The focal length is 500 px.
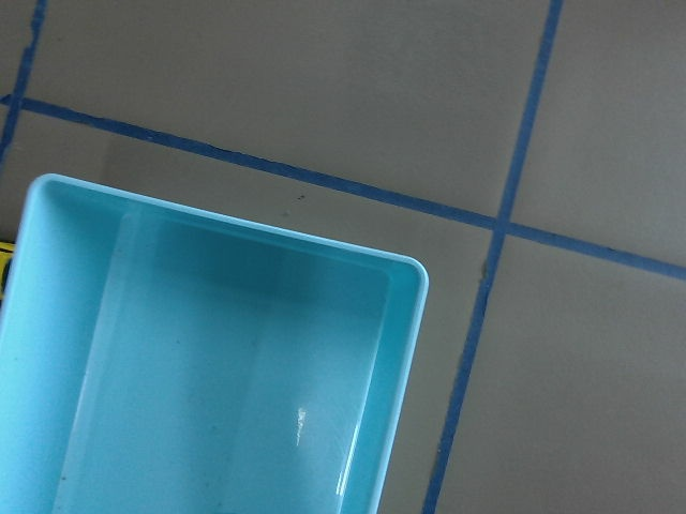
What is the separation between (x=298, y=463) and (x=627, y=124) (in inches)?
15.00

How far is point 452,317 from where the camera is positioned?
40.0 centimetres

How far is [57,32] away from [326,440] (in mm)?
401

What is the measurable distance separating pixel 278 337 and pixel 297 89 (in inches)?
7.99

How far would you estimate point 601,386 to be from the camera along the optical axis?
1.303 feet

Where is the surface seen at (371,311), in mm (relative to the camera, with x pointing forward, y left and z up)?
(399, -22, -45)

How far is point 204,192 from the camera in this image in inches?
15.91

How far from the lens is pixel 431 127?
1.323ft

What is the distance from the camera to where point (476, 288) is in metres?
0.40

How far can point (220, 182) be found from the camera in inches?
15.91

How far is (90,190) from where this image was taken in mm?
318

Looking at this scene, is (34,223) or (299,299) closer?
(34,223)

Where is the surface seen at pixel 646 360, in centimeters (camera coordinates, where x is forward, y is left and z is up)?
(39.7, -24.3, -8.4)

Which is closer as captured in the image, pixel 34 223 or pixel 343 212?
pixel 34 223

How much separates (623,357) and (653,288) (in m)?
0.06

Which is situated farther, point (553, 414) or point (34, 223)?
point (553, 414)

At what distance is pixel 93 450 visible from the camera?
39.7 cm

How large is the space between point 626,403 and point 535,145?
22.0 cm

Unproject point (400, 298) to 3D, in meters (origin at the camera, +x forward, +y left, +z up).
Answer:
(0.388, -0.044, -0.034)

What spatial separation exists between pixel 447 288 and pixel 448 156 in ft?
0.35

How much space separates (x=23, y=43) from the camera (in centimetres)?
40.8
